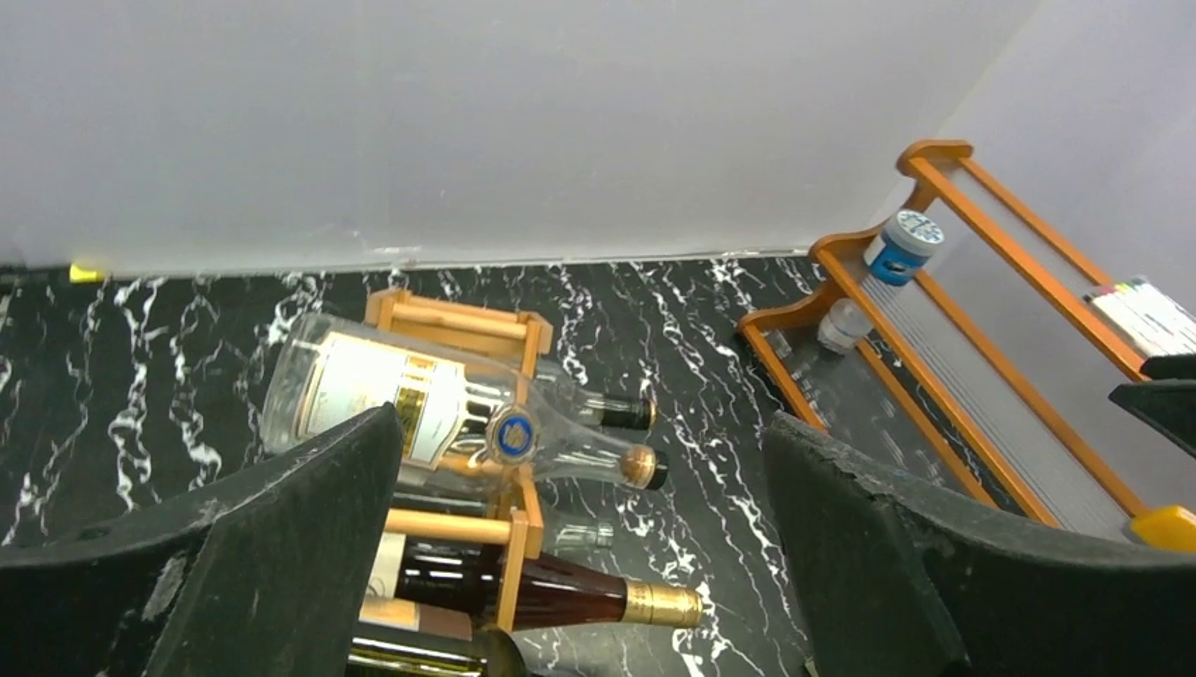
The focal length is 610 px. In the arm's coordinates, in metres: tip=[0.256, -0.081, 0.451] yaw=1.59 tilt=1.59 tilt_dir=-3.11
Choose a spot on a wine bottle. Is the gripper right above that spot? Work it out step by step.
Wine bottle: at (484, 422)
Spot straight below the gripper: (468, 639)
Error right in the picture ~ -0.008 m (measured parallel to the ground, though from here the point appears right of the landing spot)
Error up in the picture ~ 0.115 m
Picture right, in the arm's axes = (cos(yaw), sin(yaw)) = (cos(1.59), sin(1.59)) = (-0.019, 1.000)
Picture up, in the arm's axes = (-sin(yaw), cos(yaw)) = (-1.000, -0.019)
Move = error right * picture right + error up * picture up = -0.008 * (-0.019, 1.000) + 0.115 * (-1.000, -0.019) = (-0.115, -0.010) m
Goal = tip + move = (0.256, -0.081) + (-0.115, -0.010) = (0.141, -0.091) m
Distance to move = sqrt((-0.115)**2 + (-0.010)**2) = 0.115 m
Lined up (within 0.02 m)? 0.115 >= 0.02, so no
